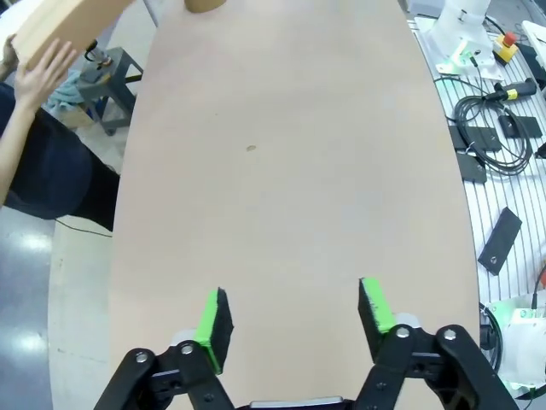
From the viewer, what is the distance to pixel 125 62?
4.392 feet

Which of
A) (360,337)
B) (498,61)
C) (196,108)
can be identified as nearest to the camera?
(360,337)

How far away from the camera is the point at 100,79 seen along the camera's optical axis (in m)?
1.26

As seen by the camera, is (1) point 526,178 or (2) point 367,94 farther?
(1) point 526,178

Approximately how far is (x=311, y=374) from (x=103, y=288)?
1.33 meters

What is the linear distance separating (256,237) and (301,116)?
8.67 inches

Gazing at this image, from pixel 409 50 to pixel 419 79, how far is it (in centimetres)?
8.0

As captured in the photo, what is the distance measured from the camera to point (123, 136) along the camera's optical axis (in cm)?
163.9

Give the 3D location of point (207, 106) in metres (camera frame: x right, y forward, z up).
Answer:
(-0.117, 0.540, 0.187)

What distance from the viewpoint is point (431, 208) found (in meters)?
0.44

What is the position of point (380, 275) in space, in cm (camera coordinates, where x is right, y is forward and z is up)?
(16.0, 42.3, -9.8)

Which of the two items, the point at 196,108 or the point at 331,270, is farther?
the point at 196,108

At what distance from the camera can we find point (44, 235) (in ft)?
4.90

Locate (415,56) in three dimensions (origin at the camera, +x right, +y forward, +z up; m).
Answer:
(0.296, 0.535, 0.311)

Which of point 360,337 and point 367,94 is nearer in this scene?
point 360,337

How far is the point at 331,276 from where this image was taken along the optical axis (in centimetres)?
43.0

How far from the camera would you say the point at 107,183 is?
0.80m

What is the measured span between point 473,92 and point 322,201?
0.59 meters

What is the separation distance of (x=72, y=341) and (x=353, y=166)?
163.0 centimetres

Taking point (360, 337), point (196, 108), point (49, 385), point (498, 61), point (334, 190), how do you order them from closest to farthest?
point (360, 337) → point (334, 190) → point (196, 108) → point (498, 61) → point (49, 385)

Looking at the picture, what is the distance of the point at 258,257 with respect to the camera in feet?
1.47

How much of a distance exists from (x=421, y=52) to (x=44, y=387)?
2.23 metres

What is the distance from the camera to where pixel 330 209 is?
459 millimetres
